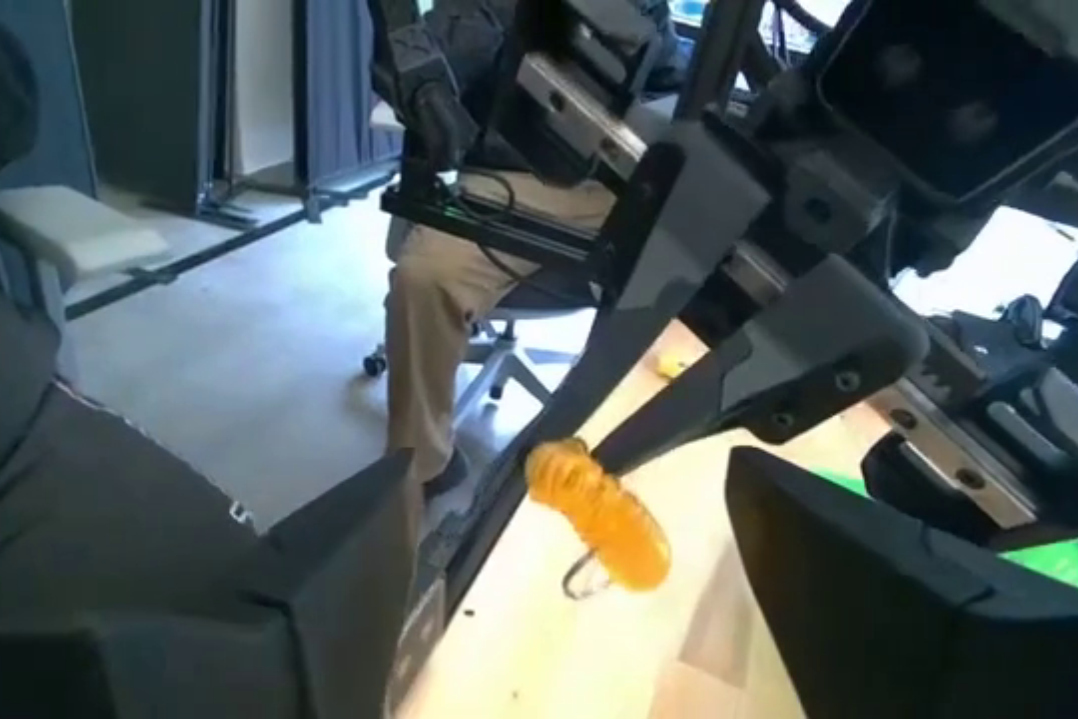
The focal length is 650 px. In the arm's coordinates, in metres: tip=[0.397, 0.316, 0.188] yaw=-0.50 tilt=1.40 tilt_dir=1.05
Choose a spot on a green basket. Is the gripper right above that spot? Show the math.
Green basket: pixel (1069, 562)
Where the gripper would land: (576, 514)
Gap right in the picture ≈ 0.300 m
Gap up in the picture ≈ 0.155 m (measured parallel to the ground, though from here the point appears below the landing spot)
Picture right, in the arm's axes = (cos(yaw), sin(yaw)) = (cos(-0.50), sin(-0.50)) = (0.878, -0.479)
Picture up, in the arm's axes = (-sin(yaw), cos(yaw)) = (0.479, 0.878)
Move = gap right × picture right + gap up × picture up = 0.300 × (0.878, -0.479) + 0.155 × (0.479, 0.878) = (0.338, -0.008) m
Target = tip + move = (0.397, 0.316) + (0.338, -0.008) = (0.735, 0.308) m
Length of the move = √(0.338² + (-0.008)²) = 0.338 m
Lined up (within 0.02 m)? 0.338 ≥ 0.02, so no
